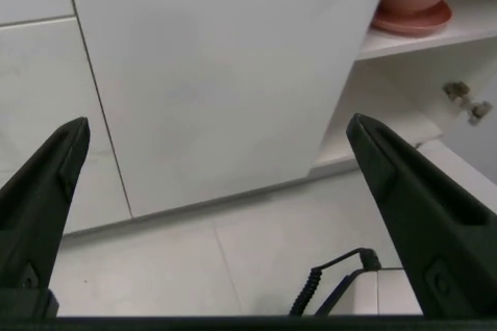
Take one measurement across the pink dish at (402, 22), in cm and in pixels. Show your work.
Actual span ≈ 13.4 cm
Opposite edges: (374, 26), (451, 16)
Apparent span = √((451 − 374)² + (26 − 16)²) = 78 px
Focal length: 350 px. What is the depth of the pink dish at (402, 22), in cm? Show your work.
Distance = focal length × actual span ÷ apparent span = 350 × 13.4 ÷ 78 = 60.1 cm
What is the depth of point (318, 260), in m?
0.742
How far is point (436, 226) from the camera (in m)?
0.085
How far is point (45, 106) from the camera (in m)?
0.436
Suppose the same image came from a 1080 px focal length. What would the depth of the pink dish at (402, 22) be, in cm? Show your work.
Distance = focal length × actual span ÷ apparent span = 1080 × 13.4 ÷ 78 = 185.5 cm
